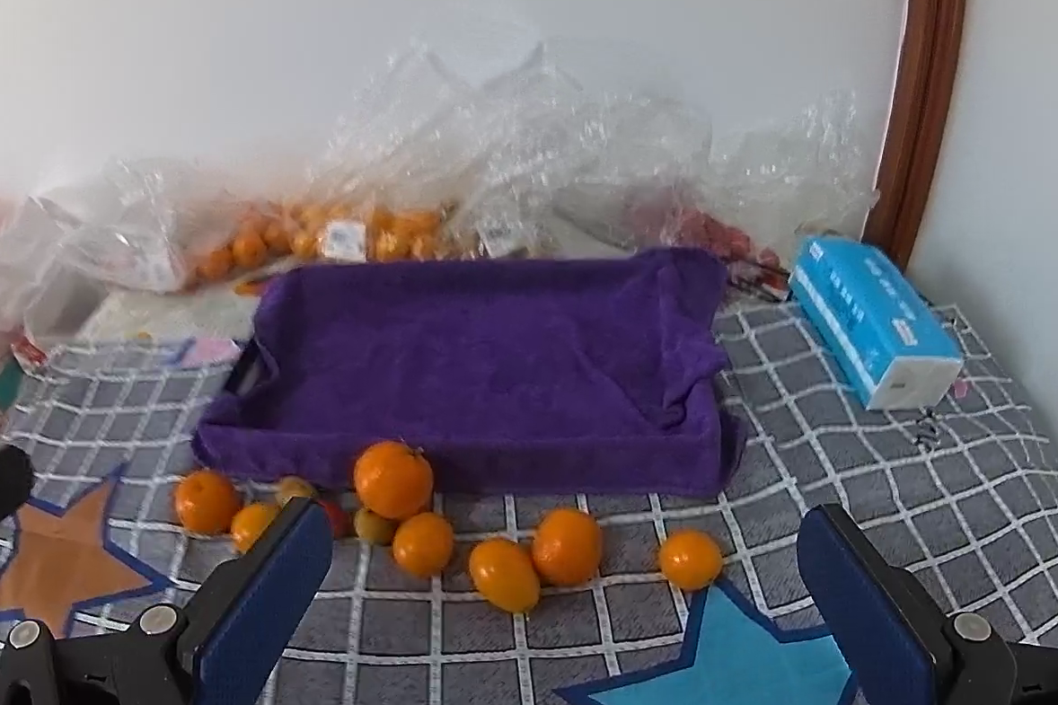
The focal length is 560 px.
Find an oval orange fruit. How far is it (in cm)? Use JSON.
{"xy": [567, 540], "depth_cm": 26.1}
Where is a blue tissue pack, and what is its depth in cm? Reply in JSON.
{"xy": [896, 356], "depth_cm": 33.3}
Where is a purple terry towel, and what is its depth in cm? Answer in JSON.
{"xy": [533, 377], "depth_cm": 39.5}
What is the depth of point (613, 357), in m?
0.410
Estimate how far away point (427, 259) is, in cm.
51.2
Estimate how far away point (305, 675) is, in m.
0.215
